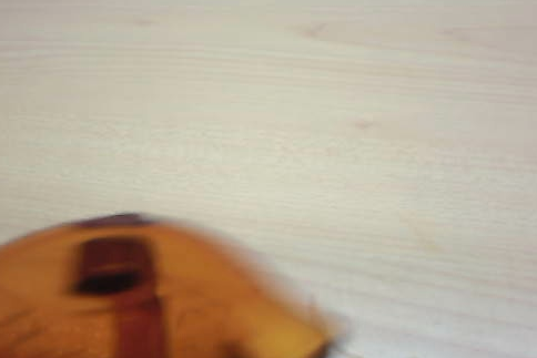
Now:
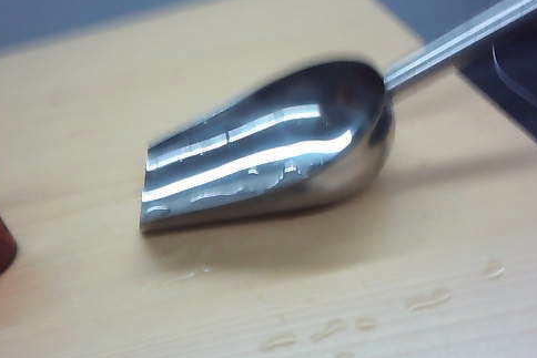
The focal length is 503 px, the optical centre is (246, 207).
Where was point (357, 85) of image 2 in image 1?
out of view
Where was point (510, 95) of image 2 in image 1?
out of view
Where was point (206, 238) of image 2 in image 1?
out of view
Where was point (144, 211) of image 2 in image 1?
out of view
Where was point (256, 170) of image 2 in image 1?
out of view
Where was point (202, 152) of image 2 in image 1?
out of view
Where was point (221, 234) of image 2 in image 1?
out of view
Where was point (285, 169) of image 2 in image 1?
out of view
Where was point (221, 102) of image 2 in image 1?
out of view
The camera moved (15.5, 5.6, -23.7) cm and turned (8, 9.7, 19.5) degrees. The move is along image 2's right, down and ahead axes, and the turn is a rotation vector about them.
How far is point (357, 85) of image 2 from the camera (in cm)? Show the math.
Same point in image 1: out of view, so can't triangulate
Depth by eye ≈ 30.8 cm
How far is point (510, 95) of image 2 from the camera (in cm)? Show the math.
Same point in image 1: out of view, so can't triangulate
Depth by eye ≈ 173.0 cm
